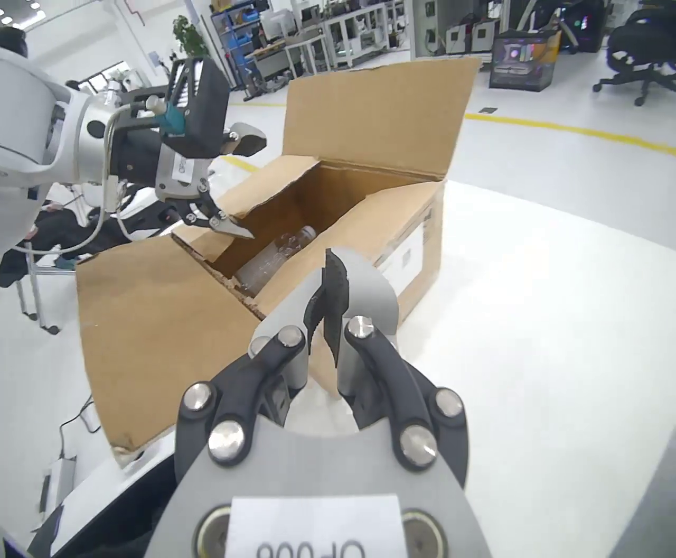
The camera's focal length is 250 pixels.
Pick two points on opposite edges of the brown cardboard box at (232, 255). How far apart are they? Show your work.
Physical size: about 39.3 cm
Opposite edges: (81, 329), (454, 148)
Size in pixels = sqrt((454 - 81)^2 + (329 - 148)^2) = 415 px
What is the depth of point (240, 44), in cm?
477.1
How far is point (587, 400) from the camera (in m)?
0.233
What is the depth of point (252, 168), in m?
2.486
